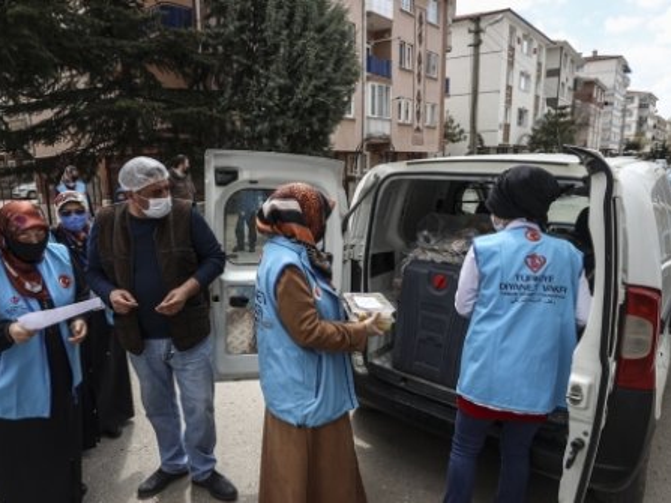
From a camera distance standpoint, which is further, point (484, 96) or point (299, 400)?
point (484, 96)

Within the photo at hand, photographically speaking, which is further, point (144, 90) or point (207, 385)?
point (144, 90)

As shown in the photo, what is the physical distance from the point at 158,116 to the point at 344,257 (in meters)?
8.86

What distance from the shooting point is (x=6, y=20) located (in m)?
6.96

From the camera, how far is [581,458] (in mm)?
2102

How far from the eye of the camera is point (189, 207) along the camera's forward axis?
2.60m

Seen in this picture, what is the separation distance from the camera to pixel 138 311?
2538 millimetres

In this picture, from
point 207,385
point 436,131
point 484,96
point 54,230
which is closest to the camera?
point 207,385

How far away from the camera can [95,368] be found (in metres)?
3.12

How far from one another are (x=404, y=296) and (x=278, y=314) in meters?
1.40

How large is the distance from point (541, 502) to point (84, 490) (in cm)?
252

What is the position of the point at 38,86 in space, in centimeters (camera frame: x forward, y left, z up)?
(952, 577, 321)

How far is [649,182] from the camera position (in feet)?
8.48

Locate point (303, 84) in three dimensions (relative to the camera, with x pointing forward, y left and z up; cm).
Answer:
(1282, 81, 421)

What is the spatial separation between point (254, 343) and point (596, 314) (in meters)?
2.20

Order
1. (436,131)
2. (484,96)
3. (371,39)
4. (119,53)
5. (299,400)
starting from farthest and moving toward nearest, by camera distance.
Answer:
(484,96), (436,131), (371,39), (119,53), (299,400)

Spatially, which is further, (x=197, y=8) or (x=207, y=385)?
(x=197, y=8)

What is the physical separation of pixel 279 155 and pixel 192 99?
9.57 meters

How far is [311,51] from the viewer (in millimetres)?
12705

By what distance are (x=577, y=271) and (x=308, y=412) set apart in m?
1.23

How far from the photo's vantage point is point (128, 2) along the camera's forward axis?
10.9 metres

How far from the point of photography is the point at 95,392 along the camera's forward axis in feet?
9.95

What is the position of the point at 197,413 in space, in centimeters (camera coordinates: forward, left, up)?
(268, 74, -87)
